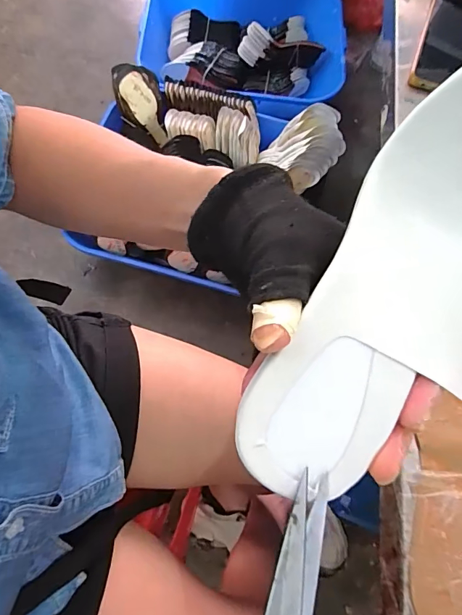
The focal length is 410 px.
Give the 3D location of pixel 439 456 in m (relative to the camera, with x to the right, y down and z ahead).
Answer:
(0.153, 0.108, 0.321)

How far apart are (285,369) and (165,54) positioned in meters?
1.44

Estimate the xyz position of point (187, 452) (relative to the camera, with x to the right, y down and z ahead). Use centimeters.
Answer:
(-4.8, 15.1, 45.2)

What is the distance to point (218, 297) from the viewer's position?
1.11 m

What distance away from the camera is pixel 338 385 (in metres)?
0.17

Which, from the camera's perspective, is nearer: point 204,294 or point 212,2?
point 204,294

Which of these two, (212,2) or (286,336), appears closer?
(286,336)

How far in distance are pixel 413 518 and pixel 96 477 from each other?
0.25 meters

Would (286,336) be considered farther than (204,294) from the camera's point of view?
No

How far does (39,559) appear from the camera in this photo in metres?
0.32

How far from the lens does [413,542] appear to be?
0.30m

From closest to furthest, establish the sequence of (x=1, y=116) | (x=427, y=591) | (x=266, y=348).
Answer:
(x=266, y=348) → (x=1, y=116) → (x=427, y=591)

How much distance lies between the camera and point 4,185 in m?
0.26

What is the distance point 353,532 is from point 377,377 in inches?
36.56

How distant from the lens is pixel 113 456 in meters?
0.39

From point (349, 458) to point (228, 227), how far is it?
11.8cm

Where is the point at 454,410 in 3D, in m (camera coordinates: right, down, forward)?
(0.171, 0.077, 0.333)

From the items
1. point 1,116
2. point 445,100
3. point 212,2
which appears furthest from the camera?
point 212,2

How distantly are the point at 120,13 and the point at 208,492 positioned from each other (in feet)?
5.31

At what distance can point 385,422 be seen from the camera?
0.545ft

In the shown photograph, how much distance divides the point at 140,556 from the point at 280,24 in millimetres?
1493

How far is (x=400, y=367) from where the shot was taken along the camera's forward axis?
0.545 feet

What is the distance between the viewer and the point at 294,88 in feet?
4.14
